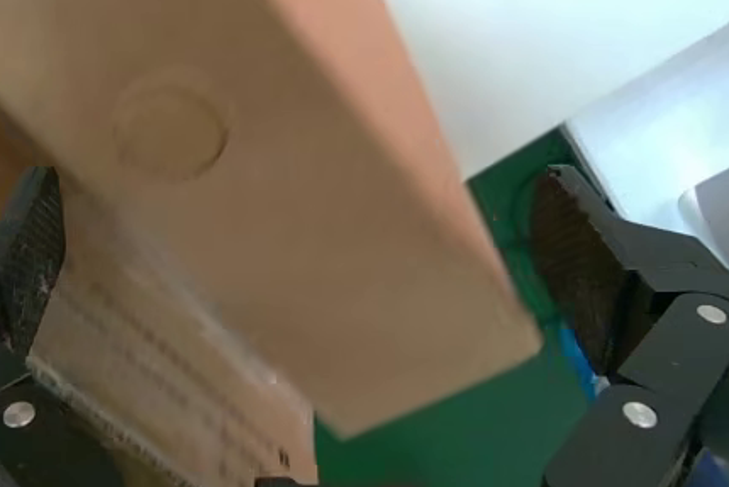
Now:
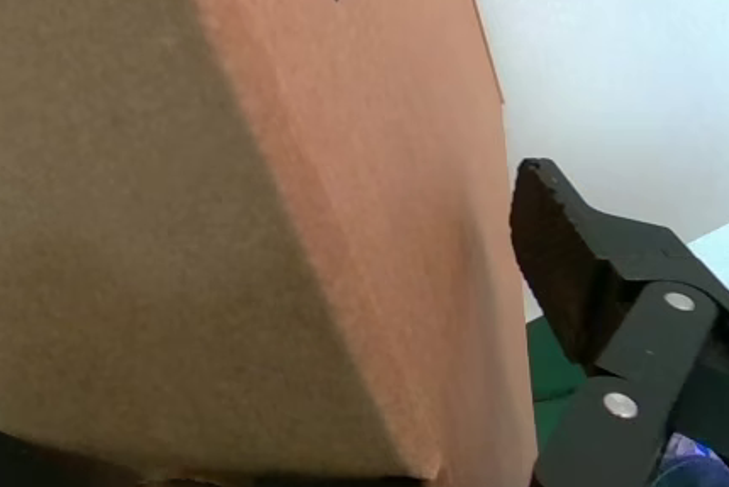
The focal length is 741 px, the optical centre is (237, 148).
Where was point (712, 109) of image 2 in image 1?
[533, 26]
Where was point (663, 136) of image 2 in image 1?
[493, 52]
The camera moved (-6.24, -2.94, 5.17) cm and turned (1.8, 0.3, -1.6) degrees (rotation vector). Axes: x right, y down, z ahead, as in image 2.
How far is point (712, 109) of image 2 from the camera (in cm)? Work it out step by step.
Match in image 1: (533, 26)
Lens distortion: small
Corrected for the turn = (533, 26) rotated by (-1.8, -0.3, 1.6) degrees = (530, 58)
Shift in x = 530 - 712 = -182 px
Pixels from centre = 530 - 237 = 293 px
Depth = (focal length · move right - pixels from centre · move ahead) / shift = (741 · (-6.24) - 293 · 5.17) / (-182) = (-4623.84 - 1514.81) / (-182) = -6138.65 / (-182) = 33.7 cm
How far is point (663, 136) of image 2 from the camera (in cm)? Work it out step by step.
Match in image 1: (493, 52)
Lens distortion: small
Corrected for the turn = (493, 52) rotated by (-1.8, -0.3, 1.6) degrees = (490, 83)
Shift in x = 490 - 663 = -173 px
Pixels from centre = 490 - 237 = 253 px
Depth = (focal length · move right - pixels from centre · move ahead) / shift = (741 · (-6.24) - 253 · 5.17) / (-173) = (-4623.84 - 1308.01) / (-173) = -5931.85 / (-173) = 34.3 cm
